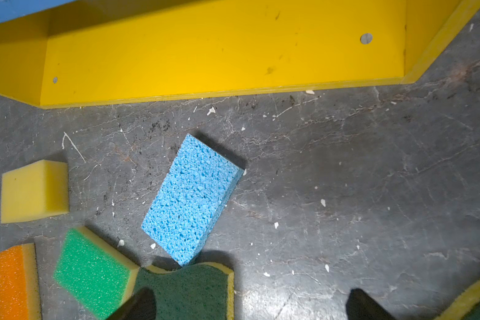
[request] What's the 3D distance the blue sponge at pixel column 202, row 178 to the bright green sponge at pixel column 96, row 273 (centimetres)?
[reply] 17.7
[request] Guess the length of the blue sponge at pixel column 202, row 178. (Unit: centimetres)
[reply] 11.8
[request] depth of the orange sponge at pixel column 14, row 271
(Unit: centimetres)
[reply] 30.4
